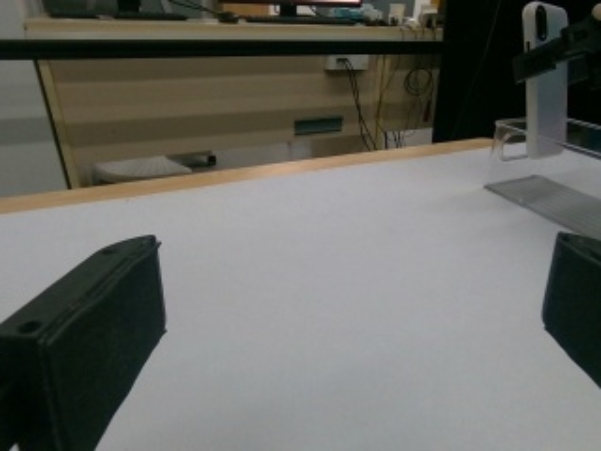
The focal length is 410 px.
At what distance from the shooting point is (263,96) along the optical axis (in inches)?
57.57

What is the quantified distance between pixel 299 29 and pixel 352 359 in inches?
52.80

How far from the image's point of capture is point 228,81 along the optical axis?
1.39m

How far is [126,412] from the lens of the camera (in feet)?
0.63

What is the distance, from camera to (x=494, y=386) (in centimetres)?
20.6

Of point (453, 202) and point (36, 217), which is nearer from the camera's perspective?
point (36, 217)

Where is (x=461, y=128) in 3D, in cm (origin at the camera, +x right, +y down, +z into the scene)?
(58.3, -35.1, 145.9)

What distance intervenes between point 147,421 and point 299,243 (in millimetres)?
179

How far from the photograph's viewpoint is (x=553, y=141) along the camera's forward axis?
367 mm

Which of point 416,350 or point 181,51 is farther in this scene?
point 181,51

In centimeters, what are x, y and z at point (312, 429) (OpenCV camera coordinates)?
(0.6, 9.2, 18.4)

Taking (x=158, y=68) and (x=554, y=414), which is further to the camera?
(x=158, y=68)

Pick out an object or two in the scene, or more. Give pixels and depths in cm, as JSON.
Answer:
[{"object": "case", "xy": [543, 89], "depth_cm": 39.5}, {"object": "tray", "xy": [590, 211], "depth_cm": 34.6}]

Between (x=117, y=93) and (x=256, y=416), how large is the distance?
51.50 inches

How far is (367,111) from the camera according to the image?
5.427 feet

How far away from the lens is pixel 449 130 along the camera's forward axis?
150.1 centimetres

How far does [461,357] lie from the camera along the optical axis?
0.22 meters
